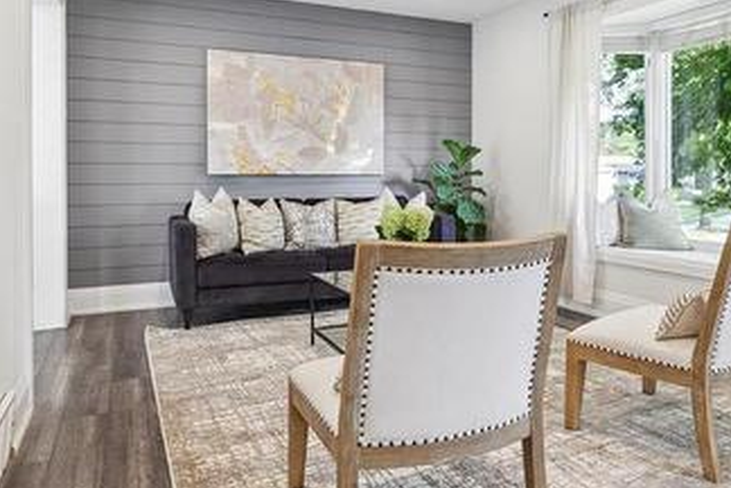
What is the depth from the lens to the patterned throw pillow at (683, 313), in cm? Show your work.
Edge pixels: (655, 337), (705, 295)
Physical span across the view ≈ 23.7 cm
Span in pixels = sqrt((705 - 655)^2 + (337 - 295)^2) = 65 px
Focal length ≈ 620 px
Distance = focal length * physical span / span in pixels = 620 * 23.7 / 65 = 226.1 cm
